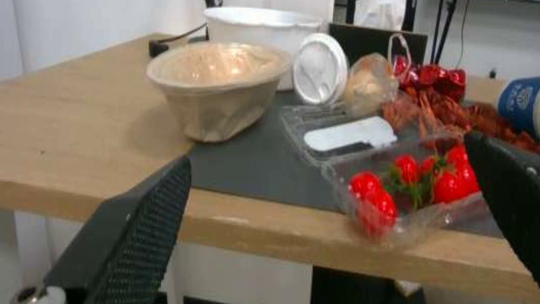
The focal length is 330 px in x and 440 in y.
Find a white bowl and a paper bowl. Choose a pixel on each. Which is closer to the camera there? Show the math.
White bowl: at (260, 26), depth: about 49.6 cm
Paper bowl: at (216, 85), depth: about 31.6 cm
Compare the depths: 31.6 < 49.6
Answer: paper bowl
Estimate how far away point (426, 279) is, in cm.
25.7
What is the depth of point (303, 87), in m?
0.483
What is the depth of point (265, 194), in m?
0.299
